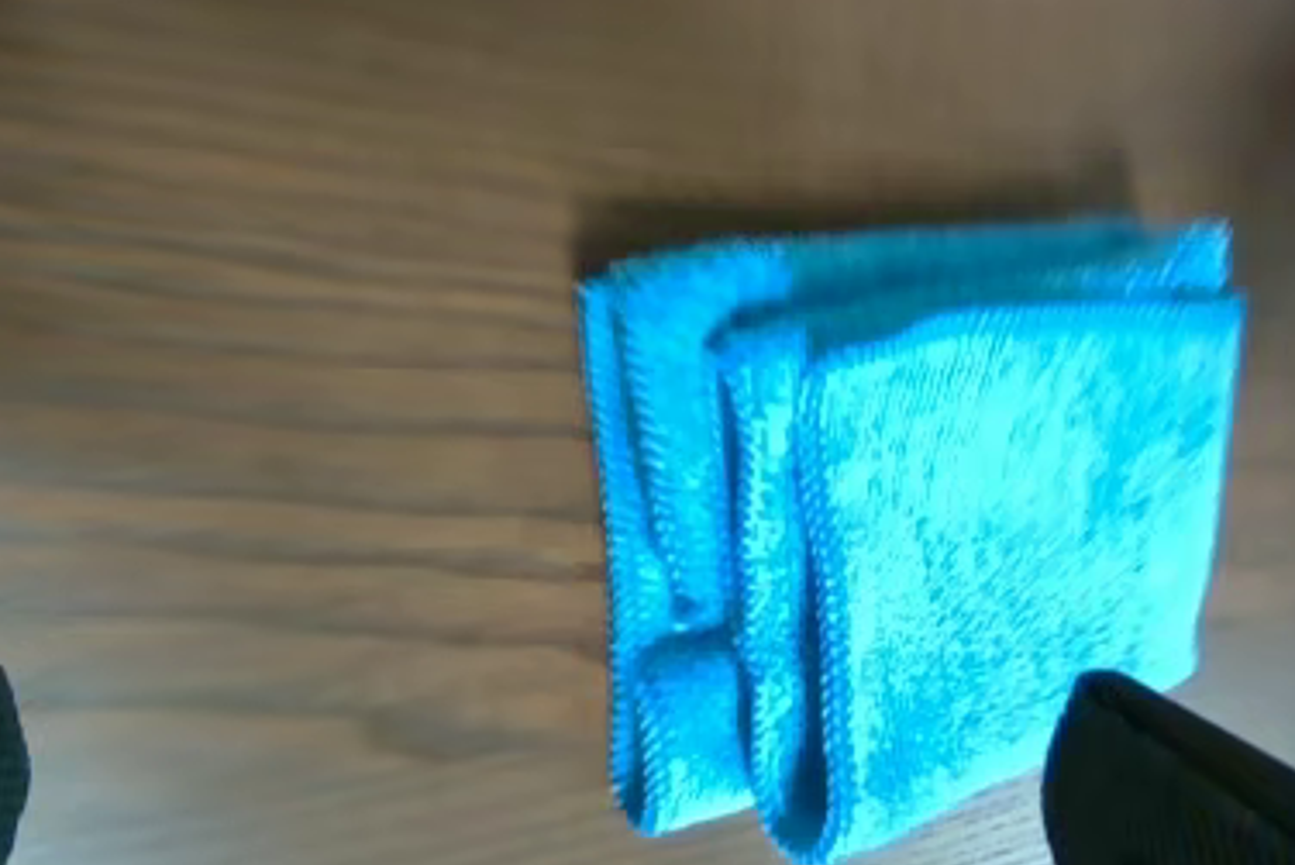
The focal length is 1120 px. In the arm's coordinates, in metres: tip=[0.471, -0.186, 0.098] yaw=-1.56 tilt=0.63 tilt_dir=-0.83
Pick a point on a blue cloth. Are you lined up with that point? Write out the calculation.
Blue cloth: pixel (910, 408)
Going straight down, the gripper lands at: (216, 501)
Error right in the picture ≈ 0.119 m
Error up in the picture ≈ 0.015 m
Picture right, in the arm's axes = (cos(yaw), sin(yaw)) = (cos(-1.56), sin(-1.56)) = (0.011, -1.000)
Picture up, in the arm's axes = (-sin(yaw), cos(yaw)) = (1.000, 0.011)
Move = error right × picture right + error up × picture up = 0.119 × (0.011, -1.000) + 0.015 × (1.000, 0.011) = (0.016, -0.119) m
New position = tip + move = (0.471, -0.186) + (0.016, -0.119) = (0.487, -0.305) m
Distance to move = √(0.016² + (-0.119)²) = 0.120 m
Lined up (within 0.02 m)? 0.120 ≥ 0.02, so no
